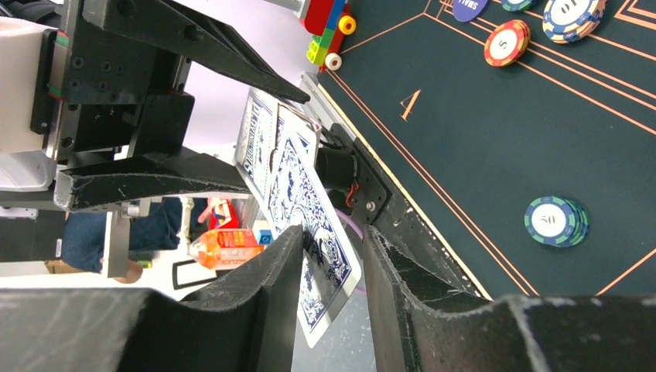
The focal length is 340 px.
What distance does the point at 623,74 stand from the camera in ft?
0.815

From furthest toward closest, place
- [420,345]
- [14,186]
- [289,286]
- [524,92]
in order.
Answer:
[14,186], [524,92], [289,286], [420,345]

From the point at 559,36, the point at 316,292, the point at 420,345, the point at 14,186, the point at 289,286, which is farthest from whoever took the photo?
the point at 14,186

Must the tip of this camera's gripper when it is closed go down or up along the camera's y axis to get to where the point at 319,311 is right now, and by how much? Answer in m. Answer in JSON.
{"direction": "down", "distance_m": 0.025}

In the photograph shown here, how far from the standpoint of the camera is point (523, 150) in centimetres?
31.1

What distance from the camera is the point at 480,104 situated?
1.154 ft

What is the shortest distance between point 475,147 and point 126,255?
1233 mm

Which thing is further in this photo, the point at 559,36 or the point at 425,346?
the point at 559,36

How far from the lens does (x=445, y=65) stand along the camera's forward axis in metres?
0.394

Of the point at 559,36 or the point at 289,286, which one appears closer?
the point at 289,286

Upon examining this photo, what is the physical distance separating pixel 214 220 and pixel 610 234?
1.265 metres

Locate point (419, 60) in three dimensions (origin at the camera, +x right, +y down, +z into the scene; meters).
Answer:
(0.110, -0.167, 0.431)

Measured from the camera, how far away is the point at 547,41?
0.971 ft

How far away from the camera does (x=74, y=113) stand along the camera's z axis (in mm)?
164

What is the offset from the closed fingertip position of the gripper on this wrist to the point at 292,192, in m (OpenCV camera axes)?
(-0.018, -0.025, 0.012)

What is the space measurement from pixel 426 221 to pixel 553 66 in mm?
205

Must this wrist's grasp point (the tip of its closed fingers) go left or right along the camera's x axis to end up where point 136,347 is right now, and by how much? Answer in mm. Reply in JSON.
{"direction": "left", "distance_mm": 16}

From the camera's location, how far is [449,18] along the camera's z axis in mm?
393

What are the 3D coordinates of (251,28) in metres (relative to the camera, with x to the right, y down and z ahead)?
(-0.154, -0.304, 0.625)

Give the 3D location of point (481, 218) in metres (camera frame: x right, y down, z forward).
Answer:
(0.152, 0.029, 0.346)

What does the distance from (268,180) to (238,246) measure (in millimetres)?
661

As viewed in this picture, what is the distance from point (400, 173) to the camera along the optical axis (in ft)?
1.494

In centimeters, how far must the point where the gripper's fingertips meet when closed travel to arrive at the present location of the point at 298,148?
4.8

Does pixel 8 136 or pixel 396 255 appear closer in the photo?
pixel 396 255

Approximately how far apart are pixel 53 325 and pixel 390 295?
0.059 m

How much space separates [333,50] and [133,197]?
0.481 metres

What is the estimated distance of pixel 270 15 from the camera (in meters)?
0.623
